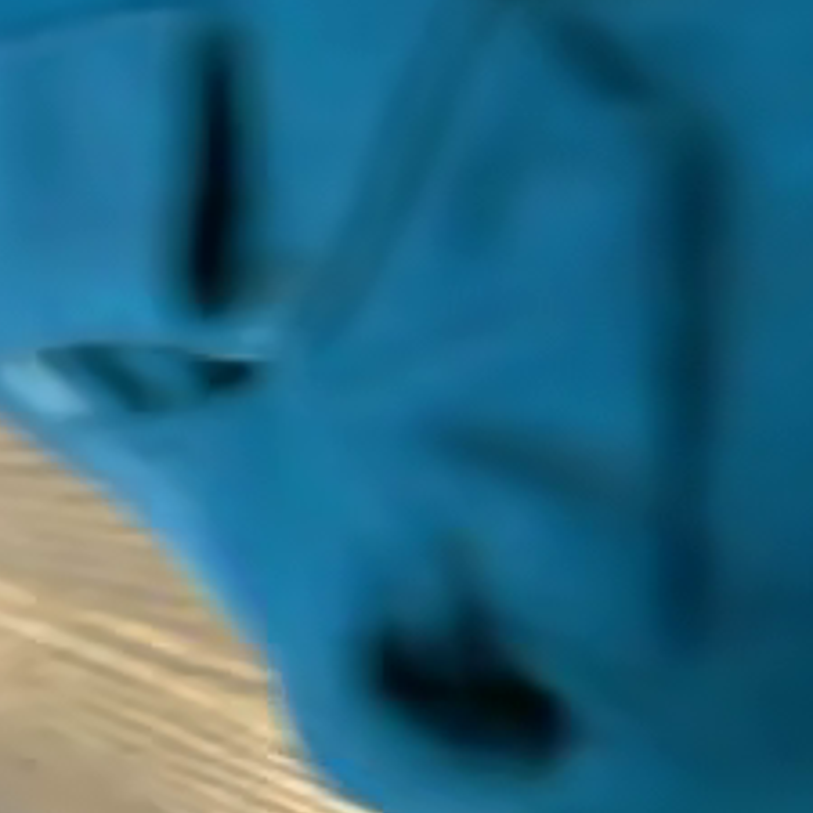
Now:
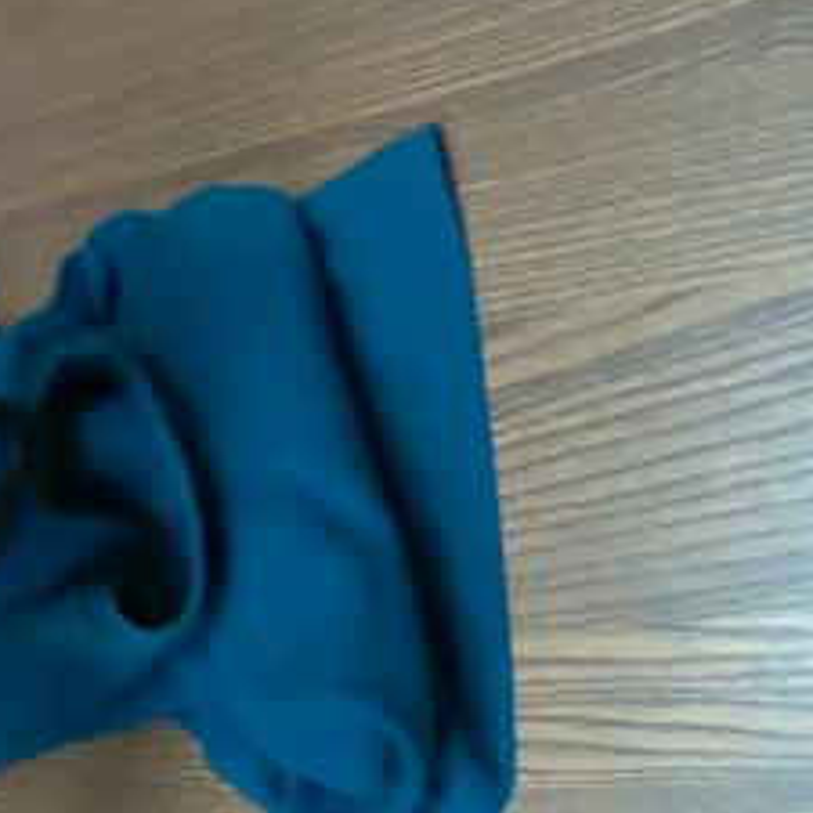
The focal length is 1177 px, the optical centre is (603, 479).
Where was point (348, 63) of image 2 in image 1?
out of view
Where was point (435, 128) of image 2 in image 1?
out of view
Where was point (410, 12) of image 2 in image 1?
out of view
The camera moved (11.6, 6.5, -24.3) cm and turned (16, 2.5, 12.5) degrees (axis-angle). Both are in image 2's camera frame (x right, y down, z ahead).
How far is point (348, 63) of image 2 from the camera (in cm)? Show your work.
In image 1: out of view, so can't triangulate
Depth ≈ 48.2 cm
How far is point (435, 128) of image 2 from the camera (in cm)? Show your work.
In image 1: out of view, so can't triangulate
Depth ≈ 46.1 cm
